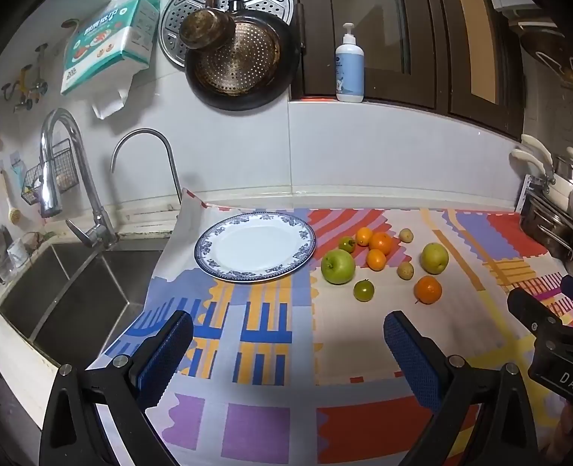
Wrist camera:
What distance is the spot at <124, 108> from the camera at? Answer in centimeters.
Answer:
40.8 centimeters
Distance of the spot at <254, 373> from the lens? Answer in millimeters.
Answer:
216 millimeters
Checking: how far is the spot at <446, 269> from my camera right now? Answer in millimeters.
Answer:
336 millimeters
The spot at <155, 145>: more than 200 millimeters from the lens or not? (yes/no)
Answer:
Yes
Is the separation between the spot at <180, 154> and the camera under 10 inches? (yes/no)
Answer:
No
